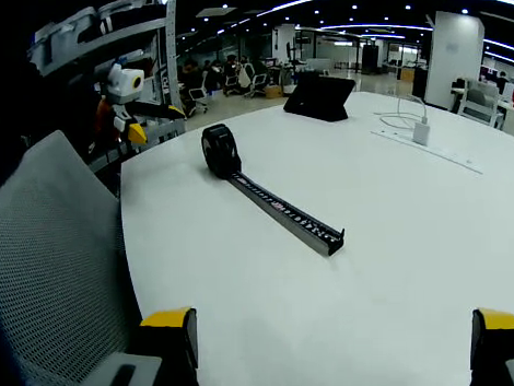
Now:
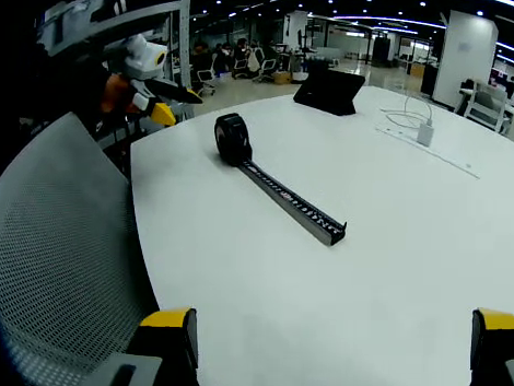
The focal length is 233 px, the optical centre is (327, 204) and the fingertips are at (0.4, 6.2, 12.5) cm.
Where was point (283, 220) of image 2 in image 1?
[277, 231]
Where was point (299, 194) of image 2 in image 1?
[291, 203]
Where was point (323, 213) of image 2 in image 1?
[318, 221]
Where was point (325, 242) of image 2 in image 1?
[322, 252]
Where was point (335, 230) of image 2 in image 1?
[332, 238]
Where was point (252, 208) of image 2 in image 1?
[242, 220]
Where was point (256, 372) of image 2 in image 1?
[254, 380]
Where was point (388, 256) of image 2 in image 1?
[391, 261]
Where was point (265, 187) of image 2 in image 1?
[256, 198]
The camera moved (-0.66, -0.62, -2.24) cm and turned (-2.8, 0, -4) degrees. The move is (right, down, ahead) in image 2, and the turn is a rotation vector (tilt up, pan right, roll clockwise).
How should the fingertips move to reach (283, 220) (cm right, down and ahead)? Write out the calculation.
Same point in image 1: (277, 231)
Lens distortion: small
Without the rotation = (277, 231) rotated by (2.8, 0, 4) degrees = (276, 216)
Shift in x = 276 - 283 = -7 px, too small to triangulate
Estimated depth ≈ 30.1 cm
Right of the camera = (x - centre x) × depth / focal length = (283 - 327) × 30.1 / 233 = -5.7 cm
Down from the camera = (y - centre y) × depth / focal length = (220 - 204) × 30.1 / 233 = 2.1 cm
From the fingertips = (right, down, depth) - fingertips = (-5.7, 2.1, 30.1) - (0.4, 6.2, 12.5) = (-6.1, -4.1, 17.6) cm
Between the fingers? no
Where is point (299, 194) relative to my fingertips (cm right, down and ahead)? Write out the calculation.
Same point in image 1: (291, 203)
Lens distortion: small
Without the rotation = (291, 203) rotated by (2.8, 0, 4) degrees = (291, 189)
Shift in x = 291 - 299 = -8 px, too small to triangulate
Estimated depth ≈ 34.5 cm
Right of the camera ≈ -4.3 cm
Down from the camera ≈ -1.6 cm
From the fingertips = (right, down, depth) - fingertips = (-4.3, -1.6, 34.5) - (0.4, 6.2, 12.5) = (-4.7, -7.8, 22.0) cm
Between the fingers? no
